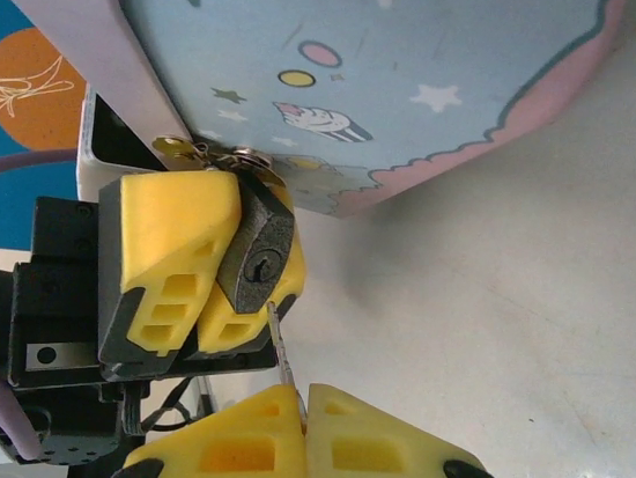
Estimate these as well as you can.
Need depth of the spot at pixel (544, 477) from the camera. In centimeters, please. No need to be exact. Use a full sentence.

Along the camera's viewing axis, the spot at pixel (544, 477) is 12 cm out.

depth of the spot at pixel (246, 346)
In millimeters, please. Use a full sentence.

In this image, the depth of the spot at pixel (246, 346) is roughly 162 mm.

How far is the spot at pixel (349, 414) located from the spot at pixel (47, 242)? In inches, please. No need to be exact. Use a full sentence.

The straight-line distance between the spot at pixel (349, 414) and the spot at pixel (47, 242) is 5 in.

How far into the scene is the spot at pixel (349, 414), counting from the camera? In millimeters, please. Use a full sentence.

The range from the camera to the spot at pixel (349, 414) is 78 mm.

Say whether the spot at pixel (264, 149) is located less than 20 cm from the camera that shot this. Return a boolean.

true

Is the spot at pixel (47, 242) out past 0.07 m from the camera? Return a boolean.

true

